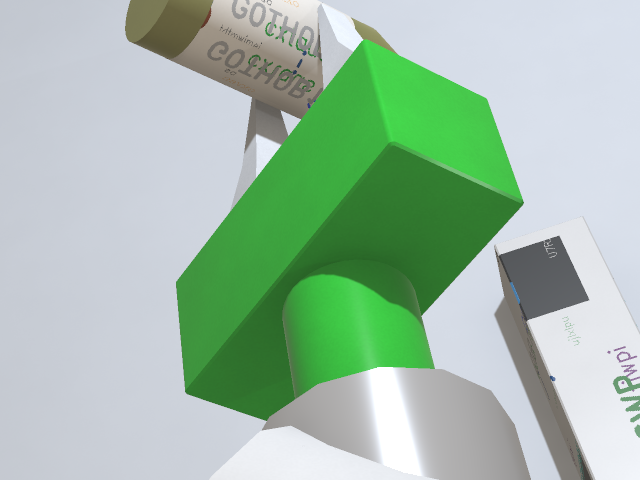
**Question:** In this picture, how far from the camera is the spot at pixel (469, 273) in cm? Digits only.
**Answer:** 73.9

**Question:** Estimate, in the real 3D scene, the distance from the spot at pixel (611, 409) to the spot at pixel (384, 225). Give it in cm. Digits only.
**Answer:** 22.0

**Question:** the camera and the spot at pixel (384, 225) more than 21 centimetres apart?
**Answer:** Yes.

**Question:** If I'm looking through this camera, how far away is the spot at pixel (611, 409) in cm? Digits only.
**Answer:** 62.4

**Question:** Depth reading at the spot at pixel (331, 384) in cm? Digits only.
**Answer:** 39.2

